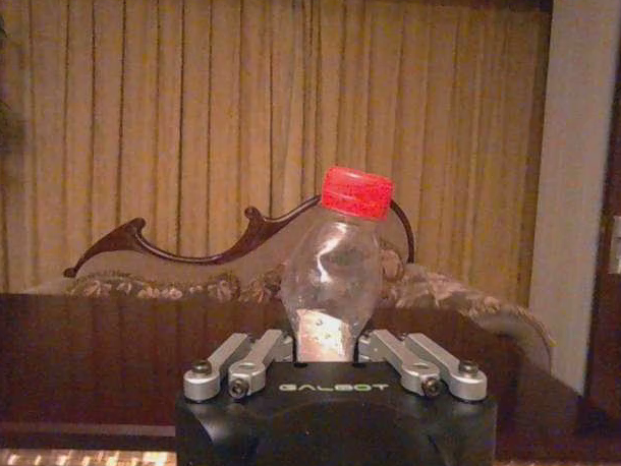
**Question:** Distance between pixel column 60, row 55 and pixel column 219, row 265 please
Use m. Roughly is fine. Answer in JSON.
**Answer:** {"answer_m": 1.6}

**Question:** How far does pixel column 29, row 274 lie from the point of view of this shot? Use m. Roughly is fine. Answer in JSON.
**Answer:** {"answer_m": 2.4}

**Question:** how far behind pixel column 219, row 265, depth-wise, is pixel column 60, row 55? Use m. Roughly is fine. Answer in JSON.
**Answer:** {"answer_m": 0.4}

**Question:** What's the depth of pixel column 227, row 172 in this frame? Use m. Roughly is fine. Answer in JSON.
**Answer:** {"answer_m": 2.4}

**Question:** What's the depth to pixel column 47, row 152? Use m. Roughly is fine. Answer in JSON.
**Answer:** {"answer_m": 2.4}

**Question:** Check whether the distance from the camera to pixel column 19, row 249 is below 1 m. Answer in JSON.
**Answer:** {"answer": false}

